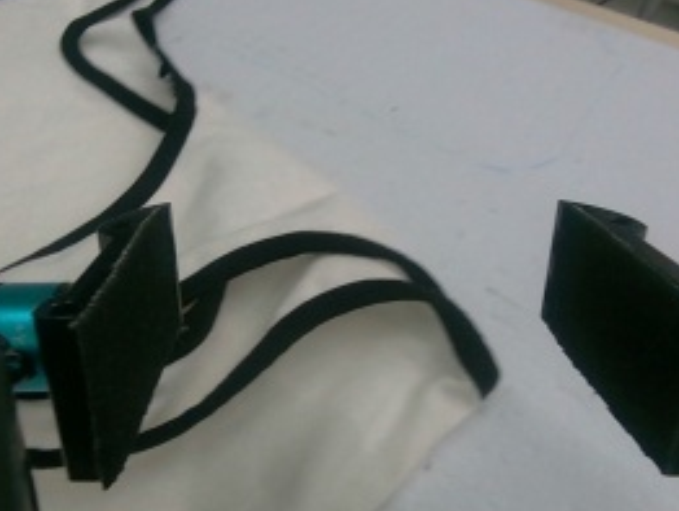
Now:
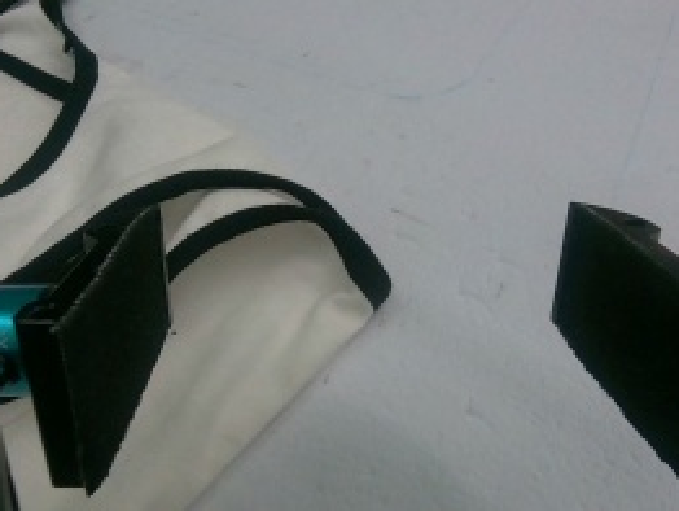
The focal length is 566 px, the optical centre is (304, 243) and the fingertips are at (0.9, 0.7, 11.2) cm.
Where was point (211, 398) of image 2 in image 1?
[320, 477]
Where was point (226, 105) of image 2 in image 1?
[323, 155]
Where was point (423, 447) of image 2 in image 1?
out of view
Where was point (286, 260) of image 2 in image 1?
[395, 338]
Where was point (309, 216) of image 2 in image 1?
[419, 294]
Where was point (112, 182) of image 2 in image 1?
[219, 231]
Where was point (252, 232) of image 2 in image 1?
[367, 308]
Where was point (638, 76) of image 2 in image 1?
out of view
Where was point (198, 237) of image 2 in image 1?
[313, 305]
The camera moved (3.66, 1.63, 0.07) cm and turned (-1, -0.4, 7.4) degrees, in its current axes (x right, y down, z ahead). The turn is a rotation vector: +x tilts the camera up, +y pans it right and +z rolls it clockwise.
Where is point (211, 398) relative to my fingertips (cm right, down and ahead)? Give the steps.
In image 1: (320, 477)
Lens distortion: small
Corrected for the turn = (320, 477) rotated by (1, 0.4, -7.4) degrees = (353, 461)
Shift in x = 353 - 211 = 142 px
Pixels from centre = 353 - 304 = 49 px
Depth = (focal length · move right - pixels from centre · move ahead) / shift = (566 · 3.66 - 49 · 0.07) / 142 = (2071.56 - 3.43) / 142 = 2068.13 / 142 = 14.6 cm
Right of the camera = (x - centre x) · depth / focal length = (211 - 304) · 14.6 / 566 = -2.4 cm
Down from the camera = (y - centre y) · depth / focal length = (398 - 243) · 14.6 / 566 = 4.0 cm
Offset = (right, down, depth) - fingertips = (-2.4, 4.0, 14.6) - (0.9, 0.7, 11.2) = (-3.3, 3.3, 3.4) cm
Between the fingers? no
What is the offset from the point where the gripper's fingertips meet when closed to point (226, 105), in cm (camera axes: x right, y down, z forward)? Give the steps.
In image 1: (323, 155)
Lens distortion: small
Corrected for the turn = (323, 155) rotated by (1, 0.4, -7.4) degrees = (315, 143)
Shift in x = 315 - 226 = 89 px
Pixels from centre = 315 - 304 = 11 px
Depth = (focal length · move right - pixels from centre · move ahead) / shift = (566 · 3.66 - 11 · 0.07) / 89 = (2071.56 - 0.77) / 89 = 2070.79 / 89 = 23.3 cm
Right of the camera = (x - centre x) · depth / focal length = (226 - 304) · 23.3 / 566 = -3.2 cm
Down from the camera = (y - centre y) · depth / focal length = (105 - 243) · 23.3 / 566 = -5.7 cm
Offset = (right, down, depth) - fingertips = (-3.2, -5.7, 23.3) - (0.9, 0.7, 11.2) = (-4.1, -6.4, 12.1) cm
Between the fingers? no
